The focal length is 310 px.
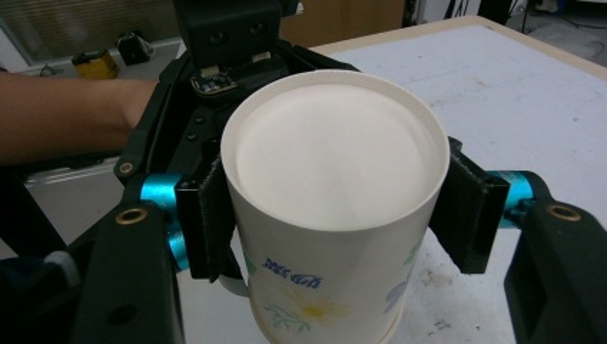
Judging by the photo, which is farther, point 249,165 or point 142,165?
point 142,165

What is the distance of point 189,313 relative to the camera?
21.4 centimetres

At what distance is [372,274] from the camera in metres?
0.077

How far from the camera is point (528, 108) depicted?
347 mm

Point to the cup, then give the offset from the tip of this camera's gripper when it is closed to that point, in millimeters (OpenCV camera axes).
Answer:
[332, 179], offset (-2, -5, -38)

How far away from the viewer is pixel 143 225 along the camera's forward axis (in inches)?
2.44

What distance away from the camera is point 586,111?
333mm

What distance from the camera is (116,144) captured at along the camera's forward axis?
0.262 meters

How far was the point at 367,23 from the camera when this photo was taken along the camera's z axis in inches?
70.20

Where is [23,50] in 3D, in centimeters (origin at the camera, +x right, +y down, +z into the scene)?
(-174.5, -75.3, 193.3)

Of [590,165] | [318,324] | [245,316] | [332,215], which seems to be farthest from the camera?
[590,165]

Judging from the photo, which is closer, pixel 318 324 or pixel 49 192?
pixel 318 324

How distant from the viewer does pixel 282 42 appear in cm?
17.9

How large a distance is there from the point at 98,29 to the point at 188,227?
243.0 centimetres

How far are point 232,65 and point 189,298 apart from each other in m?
0.164

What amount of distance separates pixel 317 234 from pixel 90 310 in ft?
0.132

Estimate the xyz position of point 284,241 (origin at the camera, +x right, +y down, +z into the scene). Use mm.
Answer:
(-4, 16, 70)

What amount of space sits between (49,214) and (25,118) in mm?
1209
